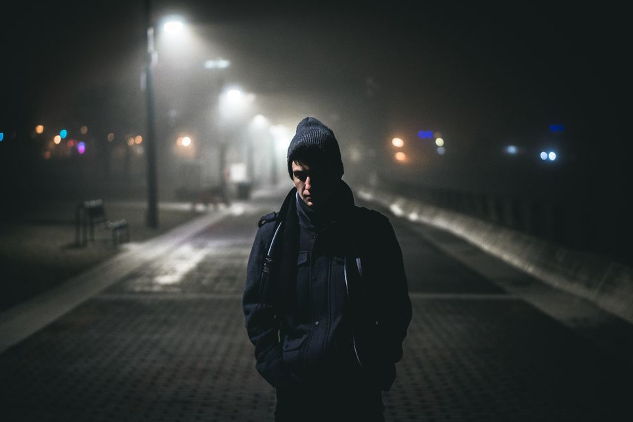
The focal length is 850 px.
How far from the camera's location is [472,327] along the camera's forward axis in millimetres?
10267

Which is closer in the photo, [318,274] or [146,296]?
[318,274]

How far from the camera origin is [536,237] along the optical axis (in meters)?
16.2

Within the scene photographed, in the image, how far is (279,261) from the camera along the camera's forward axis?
3682mm

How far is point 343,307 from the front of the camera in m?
3.55

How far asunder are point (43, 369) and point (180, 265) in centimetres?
868

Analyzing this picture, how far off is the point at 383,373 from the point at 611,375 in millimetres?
4875

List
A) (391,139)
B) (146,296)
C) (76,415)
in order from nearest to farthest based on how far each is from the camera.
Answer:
(76,415) < (146,296) < (391,139)

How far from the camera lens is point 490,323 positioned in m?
10.5

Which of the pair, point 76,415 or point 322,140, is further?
point 76,415

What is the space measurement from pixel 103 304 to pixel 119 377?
4320 mm

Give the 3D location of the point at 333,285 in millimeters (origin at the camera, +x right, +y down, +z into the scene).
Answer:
(70, 311, 3585)

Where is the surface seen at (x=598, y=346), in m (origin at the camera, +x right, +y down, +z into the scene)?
(2.99, 1.43, 9.06)

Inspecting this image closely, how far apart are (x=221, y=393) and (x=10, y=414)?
168 cm

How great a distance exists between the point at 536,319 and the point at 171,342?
455cm

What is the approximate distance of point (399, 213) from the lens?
35.1m

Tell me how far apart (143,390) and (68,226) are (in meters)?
19.9

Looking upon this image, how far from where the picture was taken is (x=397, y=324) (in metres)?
3.59

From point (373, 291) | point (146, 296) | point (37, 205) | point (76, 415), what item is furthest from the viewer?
point (37, 205)

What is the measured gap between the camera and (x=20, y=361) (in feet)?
27.4

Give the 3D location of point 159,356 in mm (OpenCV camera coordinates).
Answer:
(-1590, 1474, 8637)

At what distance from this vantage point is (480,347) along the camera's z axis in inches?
356

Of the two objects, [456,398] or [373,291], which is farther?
[456,398]
